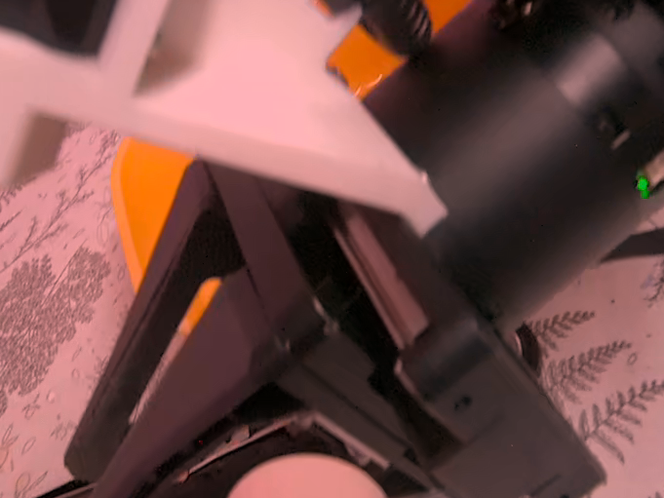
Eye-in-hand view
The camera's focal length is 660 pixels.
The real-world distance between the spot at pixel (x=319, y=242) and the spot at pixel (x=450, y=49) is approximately 0.043 m.
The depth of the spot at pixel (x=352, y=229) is 0.115 m.
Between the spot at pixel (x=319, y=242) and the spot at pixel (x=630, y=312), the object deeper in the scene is the spot at pixel (x=630, y=312).
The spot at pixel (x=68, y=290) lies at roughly 0.403 m from the camera.
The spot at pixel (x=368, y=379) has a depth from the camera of 0.116 m.
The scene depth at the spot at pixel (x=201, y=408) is 0.118 m.
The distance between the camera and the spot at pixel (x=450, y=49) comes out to 0.124 m.
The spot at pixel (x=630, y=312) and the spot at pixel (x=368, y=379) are 0.202 m apart.
